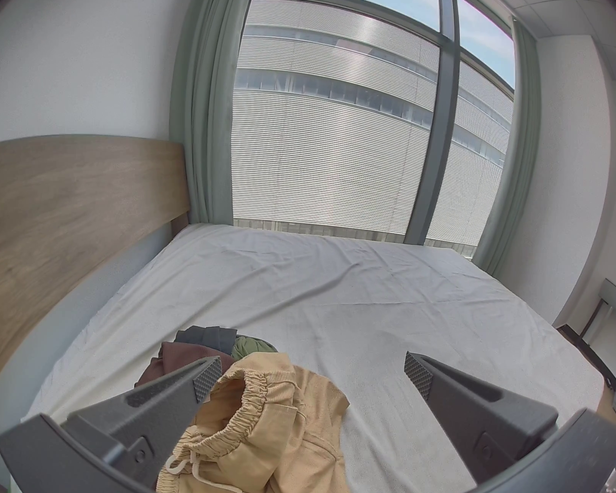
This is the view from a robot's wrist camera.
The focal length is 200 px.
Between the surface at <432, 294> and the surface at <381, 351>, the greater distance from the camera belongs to the surface at <432, 294>.
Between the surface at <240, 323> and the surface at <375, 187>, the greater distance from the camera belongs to the surface at <375, 187>.
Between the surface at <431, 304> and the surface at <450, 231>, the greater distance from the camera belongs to the surface at <450, 231>.
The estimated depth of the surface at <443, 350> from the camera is 0.453m.
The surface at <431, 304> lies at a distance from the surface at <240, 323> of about 0.684m.
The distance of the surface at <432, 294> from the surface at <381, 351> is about 0.453m.
